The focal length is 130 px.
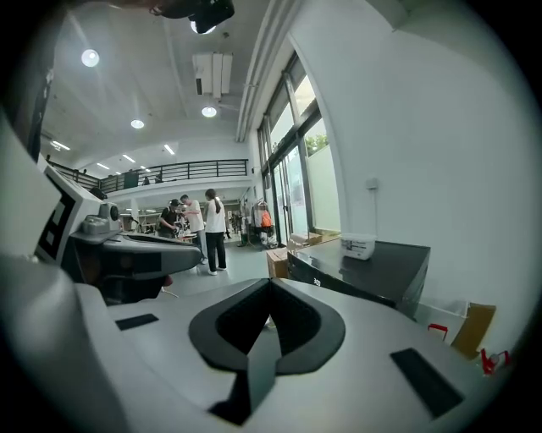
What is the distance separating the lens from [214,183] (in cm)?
447.8

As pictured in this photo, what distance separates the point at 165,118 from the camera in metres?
3.38

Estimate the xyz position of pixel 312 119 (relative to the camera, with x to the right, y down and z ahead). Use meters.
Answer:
(0.730, -1.629, 1.812)

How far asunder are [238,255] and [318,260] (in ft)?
10.20

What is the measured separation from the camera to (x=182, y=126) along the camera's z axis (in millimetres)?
3797

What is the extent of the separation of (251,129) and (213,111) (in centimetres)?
158.0

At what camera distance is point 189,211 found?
276.0 centimetres

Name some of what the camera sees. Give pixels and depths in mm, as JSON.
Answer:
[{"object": "machine", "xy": [373, 266], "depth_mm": 390}]

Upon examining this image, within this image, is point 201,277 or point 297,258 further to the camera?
point 201,277

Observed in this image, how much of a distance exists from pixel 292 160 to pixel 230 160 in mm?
2951

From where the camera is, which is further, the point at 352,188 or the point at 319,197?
the point at 319,197

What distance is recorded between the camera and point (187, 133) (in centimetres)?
392.1

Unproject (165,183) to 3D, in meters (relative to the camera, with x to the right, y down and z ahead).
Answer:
(-3.785, -1.187, 3.834)

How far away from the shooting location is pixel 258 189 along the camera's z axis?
4571 mm

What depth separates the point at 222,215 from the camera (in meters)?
2.41

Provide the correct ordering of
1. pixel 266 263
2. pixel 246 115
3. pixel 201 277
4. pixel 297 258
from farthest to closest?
pixel 246 115
pixel 266 263
pixel 201 277
pixel 297 258

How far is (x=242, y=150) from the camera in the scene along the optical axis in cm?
480.5

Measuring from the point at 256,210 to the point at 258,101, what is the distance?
11.100 feet
